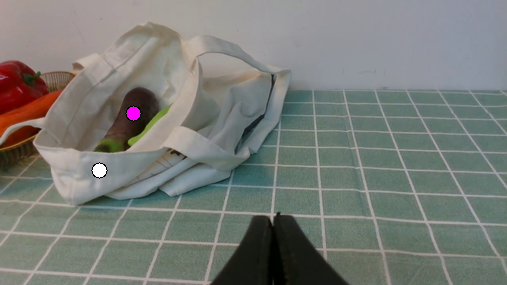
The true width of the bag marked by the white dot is 28.5 centimeters.
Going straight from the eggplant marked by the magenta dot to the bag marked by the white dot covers 10.6 centimeters.
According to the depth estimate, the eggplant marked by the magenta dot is 42.4 centimeters from the camera.
